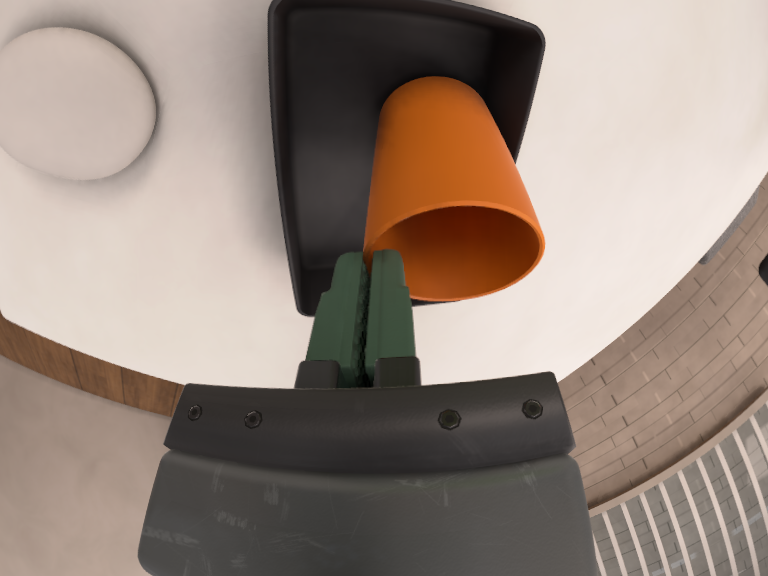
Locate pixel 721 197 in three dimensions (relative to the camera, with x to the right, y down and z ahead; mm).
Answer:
(542, -145, 279)

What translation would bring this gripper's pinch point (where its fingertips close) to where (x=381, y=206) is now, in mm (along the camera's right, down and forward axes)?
(3, -27, -28)

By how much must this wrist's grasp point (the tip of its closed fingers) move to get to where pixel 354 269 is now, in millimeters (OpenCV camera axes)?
(-7, -6, -21)

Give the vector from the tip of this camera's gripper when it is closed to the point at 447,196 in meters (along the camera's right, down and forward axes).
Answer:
(0.022, -0.026, -0.043)

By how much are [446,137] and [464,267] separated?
0.07 m

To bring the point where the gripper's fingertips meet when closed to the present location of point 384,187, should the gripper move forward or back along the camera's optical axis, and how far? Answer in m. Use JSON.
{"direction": "back", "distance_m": 0.025}

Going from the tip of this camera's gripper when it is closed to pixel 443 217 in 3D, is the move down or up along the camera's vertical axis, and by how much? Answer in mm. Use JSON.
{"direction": "up", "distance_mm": 38}

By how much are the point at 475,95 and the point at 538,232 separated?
0.08 m

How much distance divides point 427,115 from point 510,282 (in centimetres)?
7.9

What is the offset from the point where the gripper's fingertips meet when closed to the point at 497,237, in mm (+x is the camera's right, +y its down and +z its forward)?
(58, -24, 12)

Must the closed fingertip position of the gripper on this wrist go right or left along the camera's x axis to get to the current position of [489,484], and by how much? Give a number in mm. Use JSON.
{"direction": "right", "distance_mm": 23}

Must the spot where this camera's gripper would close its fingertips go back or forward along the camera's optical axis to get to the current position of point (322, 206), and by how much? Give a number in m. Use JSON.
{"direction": "forward", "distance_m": 0.065}

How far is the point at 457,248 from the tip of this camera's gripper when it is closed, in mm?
51

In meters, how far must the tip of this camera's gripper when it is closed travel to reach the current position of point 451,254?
0.05

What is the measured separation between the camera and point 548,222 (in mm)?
250

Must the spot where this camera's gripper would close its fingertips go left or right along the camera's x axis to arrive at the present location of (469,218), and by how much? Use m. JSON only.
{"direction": "right", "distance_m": 0.049}

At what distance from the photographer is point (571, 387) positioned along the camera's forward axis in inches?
80.15

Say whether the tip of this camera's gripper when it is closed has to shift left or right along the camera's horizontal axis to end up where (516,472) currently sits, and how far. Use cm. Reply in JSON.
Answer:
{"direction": "right", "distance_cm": 2.8}

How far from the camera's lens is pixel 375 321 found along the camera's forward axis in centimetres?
9.1

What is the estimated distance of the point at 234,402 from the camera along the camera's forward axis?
0.07 meters
